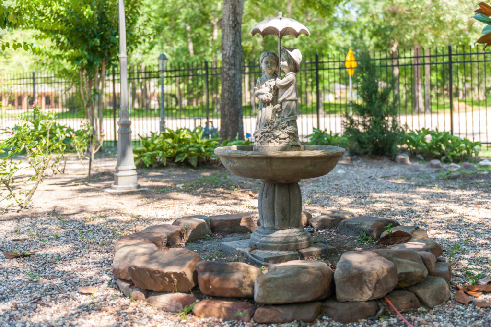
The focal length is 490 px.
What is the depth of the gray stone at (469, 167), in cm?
992.2
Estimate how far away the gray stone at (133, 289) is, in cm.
396.9
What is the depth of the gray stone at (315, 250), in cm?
463.3
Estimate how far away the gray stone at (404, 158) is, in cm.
1098.4
